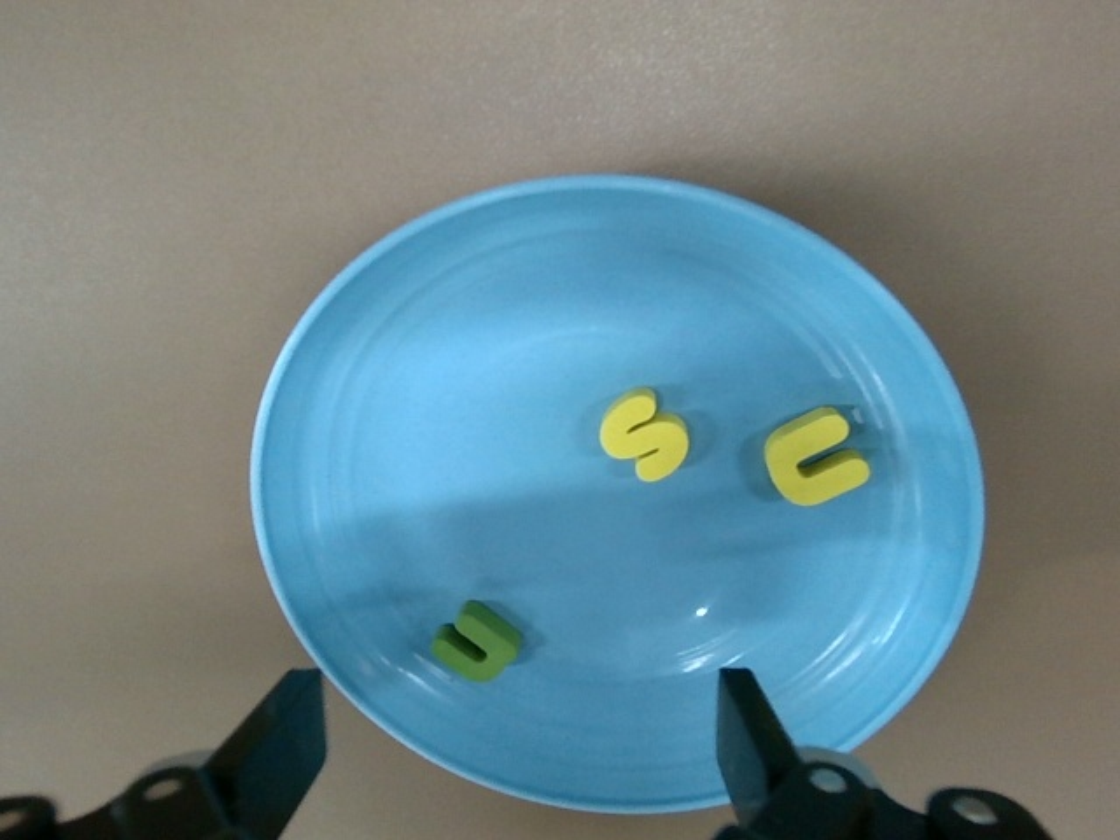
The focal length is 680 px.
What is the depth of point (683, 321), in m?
0.177
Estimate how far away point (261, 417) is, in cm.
18.4
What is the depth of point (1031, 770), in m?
0.227
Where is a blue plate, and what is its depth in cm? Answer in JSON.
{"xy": [403, 438], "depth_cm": 20.0}
